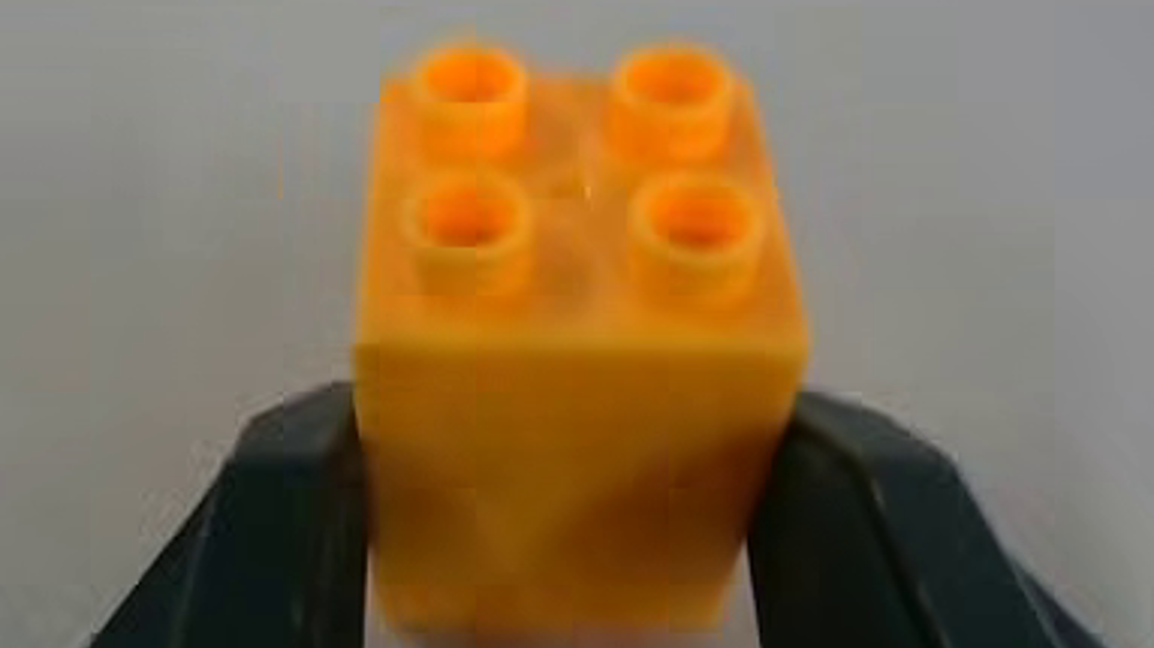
The real width of the yellow-orange cube is roughly 3.0 cm.
The overall length of the yellow-orange cube works out to 4.5 cm.
